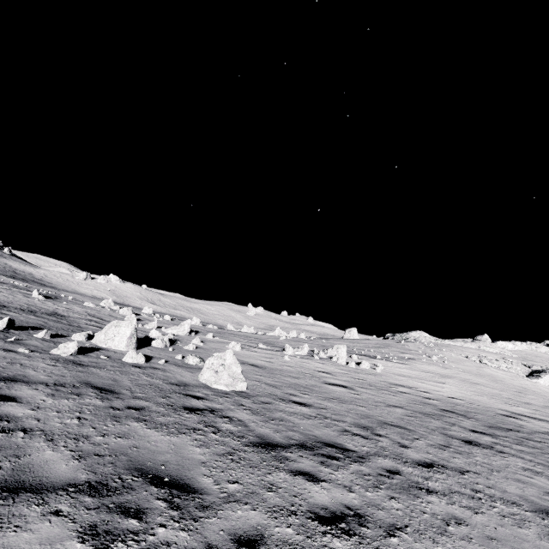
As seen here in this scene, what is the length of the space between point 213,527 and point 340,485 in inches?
101

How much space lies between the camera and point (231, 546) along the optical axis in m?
3.01

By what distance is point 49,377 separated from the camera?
6.82 meters

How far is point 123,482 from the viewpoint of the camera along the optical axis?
3.63 meters

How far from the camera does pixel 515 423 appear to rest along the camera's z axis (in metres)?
13.8

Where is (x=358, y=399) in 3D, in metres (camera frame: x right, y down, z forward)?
(3.73, 5.57, 12.25)

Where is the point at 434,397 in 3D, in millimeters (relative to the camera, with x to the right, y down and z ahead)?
(9416, 7245, 16156)

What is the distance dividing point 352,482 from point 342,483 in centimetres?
24

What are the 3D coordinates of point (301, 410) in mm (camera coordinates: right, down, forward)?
(873, 4392, 8867)

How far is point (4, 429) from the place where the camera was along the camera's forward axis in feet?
13.7

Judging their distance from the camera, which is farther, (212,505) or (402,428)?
(402,428)

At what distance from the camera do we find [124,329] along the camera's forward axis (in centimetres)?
1234

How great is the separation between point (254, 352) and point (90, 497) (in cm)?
1726

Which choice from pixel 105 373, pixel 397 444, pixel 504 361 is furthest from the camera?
pixel 504 361

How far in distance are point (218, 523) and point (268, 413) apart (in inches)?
186

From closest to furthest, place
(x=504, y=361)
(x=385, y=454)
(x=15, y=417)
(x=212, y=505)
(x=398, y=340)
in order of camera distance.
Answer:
(x=212, y=505) → (x=15, y=417) → (x=385, y=454) → (x=504, y=361) → (x=398, y=340)

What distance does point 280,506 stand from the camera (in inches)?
153

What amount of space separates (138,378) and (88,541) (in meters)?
6.25

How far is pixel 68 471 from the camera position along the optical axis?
3.59m

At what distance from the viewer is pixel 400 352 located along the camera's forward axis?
117 ft

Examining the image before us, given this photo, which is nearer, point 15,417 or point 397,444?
point 15,417

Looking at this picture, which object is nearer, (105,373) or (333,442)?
(333,442)

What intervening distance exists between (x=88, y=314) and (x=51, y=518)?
2361 cm
